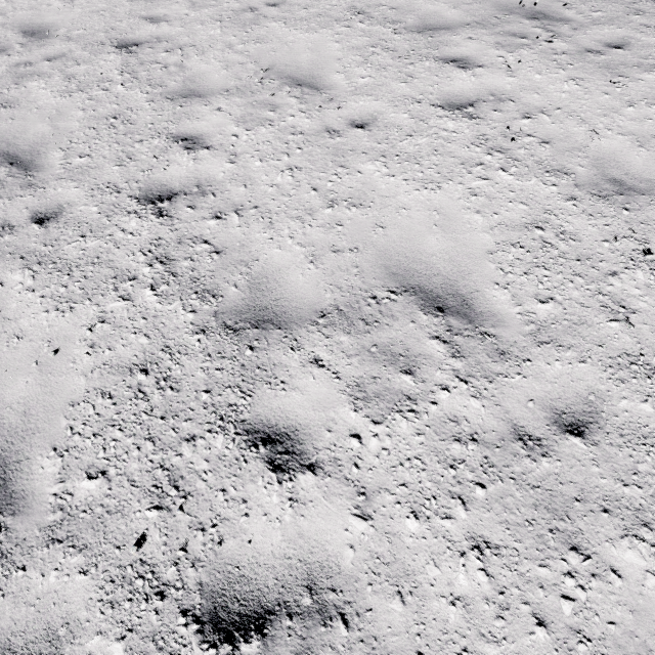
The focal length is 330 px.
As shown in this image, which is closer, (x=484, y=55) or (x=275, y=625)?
(x=275, y=625)

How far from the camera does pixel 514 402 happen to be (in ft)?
8.68

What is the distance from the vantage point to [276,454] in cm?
255

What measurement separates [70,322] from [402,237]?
11.3ft

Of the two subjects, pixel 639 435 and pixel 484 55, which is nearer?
pixel 639 435

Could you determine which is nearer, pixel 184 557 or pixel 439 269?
pixel 184 557

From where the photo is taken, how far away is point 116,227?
3766mm

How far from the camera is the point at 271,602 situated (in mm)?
2139

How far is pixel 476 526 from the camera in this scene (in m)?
2.27

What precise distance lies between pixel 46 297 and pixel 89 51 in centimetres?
537

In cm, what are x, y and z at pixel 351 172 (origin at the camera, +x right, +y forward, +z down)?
(29, 398, -188)

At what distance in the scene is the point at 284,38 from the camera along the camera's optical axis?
558 cm

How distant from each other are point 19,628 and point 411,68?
7261 mm

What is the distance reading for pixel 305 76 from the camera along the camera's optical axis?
5008 millimetres

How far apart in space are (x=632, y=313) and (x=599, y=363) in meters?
0.67

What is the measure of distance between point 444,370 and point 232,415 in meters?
1.82

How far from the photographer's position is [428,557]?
86.8 inches

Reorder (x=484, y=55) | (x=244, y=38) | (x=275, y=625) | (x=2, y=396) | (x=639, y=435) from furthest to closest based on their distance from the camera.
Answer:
(x=244, y=38) → (x=484, y=55) → (x=2, y=396) → (x=639, y=435) → (x=275, y=625)

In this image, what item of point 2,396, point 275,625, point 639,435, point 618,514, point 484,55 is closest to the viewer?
point 275,625

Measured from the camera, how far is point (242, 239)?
11.7 ft

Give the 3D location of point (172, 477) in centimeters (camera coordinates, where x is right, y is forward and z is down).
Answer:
(-119, 251, 115)

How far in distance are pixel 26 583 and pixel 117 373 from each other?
5.00 feet

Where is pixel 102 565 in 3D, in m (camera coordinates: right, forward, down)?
(-1.56, 2.28, 1.65)
